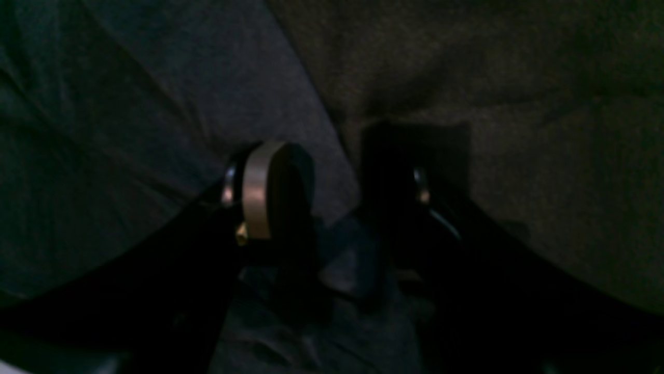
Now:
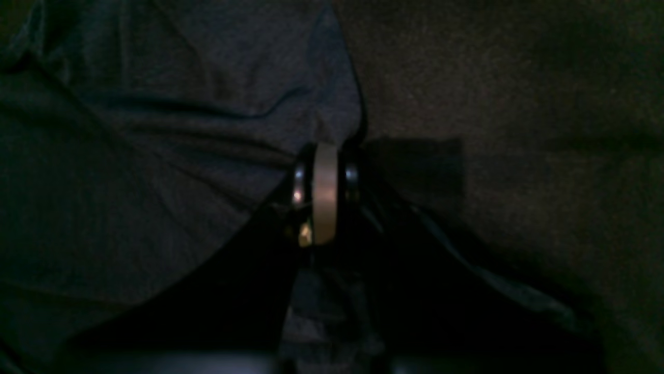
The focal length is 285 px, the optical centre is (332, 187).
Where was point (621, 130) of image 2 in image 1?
[588, 75]
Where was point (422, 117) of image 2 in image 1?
[361, 79]
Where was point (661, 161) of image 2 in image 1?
[636, 109]
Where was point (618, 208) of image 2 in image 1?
[589, 168]
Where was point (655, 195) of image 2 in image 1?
[631, 150]
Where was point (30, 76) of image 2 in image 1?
out of view
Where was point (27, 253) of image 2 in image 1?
out of view
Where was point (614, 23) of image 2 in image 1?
out of view
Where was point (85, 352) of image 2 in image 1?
on the gripper
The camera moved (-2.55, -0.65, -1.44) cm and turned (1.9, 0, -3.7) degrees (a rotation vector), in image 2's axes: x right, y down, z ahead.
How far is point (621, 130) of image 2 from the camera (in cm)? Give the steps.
Same point in image 1: (588, 75)
Lens distortion: small
Without the rotation = (588, 75) rotated by (-1.9, 0, 3.7) degrees = (591, 102)
Shift in x = 591 - 621 = -30 px
Pixels from centre = 591 - 332 = 259 px
Depth = (focal length * move right - pixels from centre * move ahead) / shift = (285 * (-2.55) - 259 * (-1.44)) / (-30) = (-726.75 - (-372.96)) / (-30) = -353.79 / (-30) = 11.8 cm
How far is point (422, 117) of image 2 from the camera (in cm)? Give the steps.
Same point in image 1: (361, 79)
Lens distortion: small
Without the rotation = (361, 79) rotated by (-1.9, 0, 3.7) degrees = (367, 92)
Shift in x = 367 - 422 = -55 px
Pixels from centre = 367 - 332 = 35 px
Depth = (focal length * move right - pixels from centre * move ahead) / shift = (285 * (-2.55) - 35 * (-1.44)) / (-55) = (-726.75 - (-50.4)) / (-55) = -676.35 / (-55) = 12.3 cm
